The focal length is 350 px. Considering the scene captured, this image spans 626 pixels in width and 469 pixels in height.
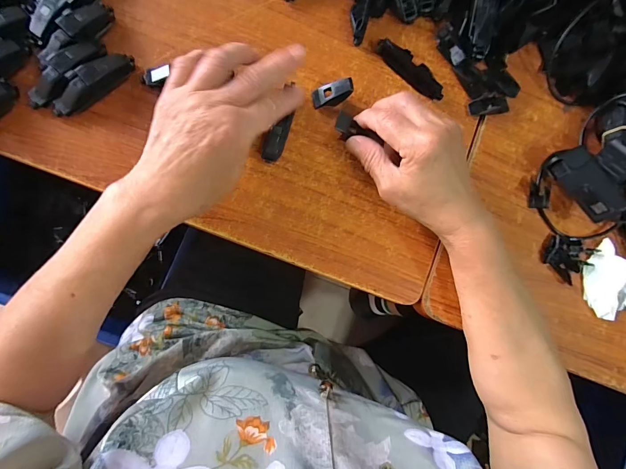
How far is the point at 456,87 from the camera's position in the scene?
36.9 centimetres

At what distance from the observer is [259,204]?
0.333 meters

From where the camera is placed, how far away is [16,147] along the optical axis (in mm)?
312

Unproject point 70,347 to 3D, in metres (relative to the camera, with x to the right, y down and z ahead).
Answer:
(-0.185, 0.086, 0.270)

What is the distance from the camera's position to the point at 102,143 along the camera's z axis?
0.322 m

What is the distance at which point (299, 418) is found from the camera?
238mm

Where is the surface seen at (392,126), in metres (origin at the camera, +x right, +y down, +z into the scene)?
(0.065, -0.089, 0.290)

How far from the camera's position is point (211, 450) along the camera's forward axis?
0.672 ft

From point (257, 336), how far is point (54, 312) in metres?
0.195

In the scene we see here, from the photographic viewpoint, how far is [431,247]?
35.2 centimetres

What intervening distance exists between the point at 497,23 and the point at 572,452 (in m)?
0.401

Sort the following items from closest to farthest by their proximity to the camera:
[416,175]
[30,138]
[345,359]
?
[416,175], [30,138], [345,359]

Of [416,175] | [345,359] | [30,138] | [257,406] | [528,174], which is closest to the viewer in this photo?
[257,406]

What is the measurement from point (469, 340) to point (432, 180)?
156mm

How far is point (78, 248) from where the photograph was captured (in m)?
0.262

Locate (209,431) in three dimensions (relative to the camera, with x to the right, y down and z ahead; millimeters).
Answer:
(-63, 121, 217)

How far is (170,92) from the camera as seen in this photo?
0.275 meters

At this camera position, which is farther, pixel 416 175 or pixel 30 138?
pixel 30 138

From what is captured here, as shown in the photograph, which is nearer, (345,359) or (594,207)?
(594,207)

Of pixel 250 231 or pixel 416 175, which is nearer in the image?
pixel 416 175

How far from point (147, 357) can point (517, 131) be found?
0.459 m

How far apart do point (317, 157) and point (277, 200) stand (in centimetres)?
5.8

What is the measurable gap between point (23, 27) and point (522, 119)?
0.487m
